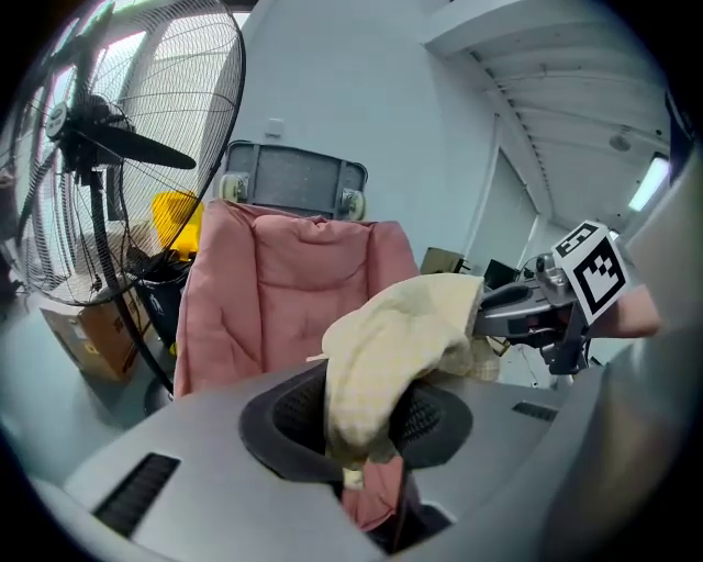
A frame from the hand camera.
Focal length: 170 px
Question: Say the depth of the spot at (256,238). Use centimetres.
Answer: Roughly 40.2 centimetres.

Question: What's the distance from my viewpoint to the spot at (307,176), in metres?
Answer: 0.689 metres or so.

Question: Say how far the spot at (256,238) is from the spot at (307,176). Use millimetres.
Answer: It's about 474 millimetres.

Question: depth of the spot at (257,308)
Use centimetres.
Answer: It's 39.1 centimetres away.

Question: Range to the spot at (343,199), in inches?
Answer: Looks like 30.2 inches.

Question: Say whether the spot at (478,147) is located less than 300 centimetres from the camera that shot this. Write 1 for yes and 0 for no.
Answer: 1

